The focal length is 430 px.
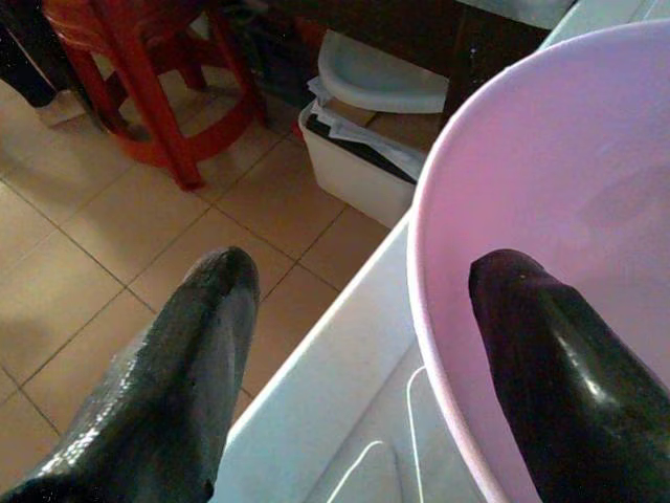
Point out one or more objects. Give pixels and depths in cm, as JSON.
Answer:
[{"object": "bowl", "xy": [566, 177], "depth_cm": 13.3}]

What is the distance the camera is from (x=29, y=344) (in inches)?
34.17

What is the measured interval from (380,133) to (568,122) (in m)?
0.651

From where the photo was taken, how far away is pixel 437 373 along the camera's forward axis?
6.7 centimetres

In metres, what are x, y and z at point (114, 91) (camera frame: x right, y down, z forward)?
(-0.500, -0.354, 0.968)

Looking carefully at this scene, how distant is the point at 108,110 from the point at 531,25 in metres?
0.961

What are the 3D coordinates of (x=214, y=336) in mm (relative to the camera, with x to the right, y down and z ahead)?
(-19, 15, 69)

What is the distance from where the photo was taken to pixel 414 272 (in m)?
0.078

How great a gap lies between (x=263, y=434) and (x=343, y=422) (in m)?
0.023

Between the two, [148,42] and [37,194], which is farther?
[37,194]

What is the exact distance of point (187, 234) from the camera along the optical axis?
96.3 cm

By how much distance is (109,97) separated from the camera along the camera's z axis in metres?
0.942

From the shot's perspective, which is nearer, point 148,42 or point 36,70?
point 148,42

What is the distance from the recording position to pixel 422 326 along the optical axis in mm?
70

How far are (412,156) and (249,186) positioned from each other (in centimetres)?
44.3

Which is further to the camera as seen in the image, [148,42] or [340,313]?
[148,42]

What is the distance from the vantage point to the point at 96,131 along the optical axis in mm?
1160

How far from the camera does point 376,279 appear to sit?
0.139m
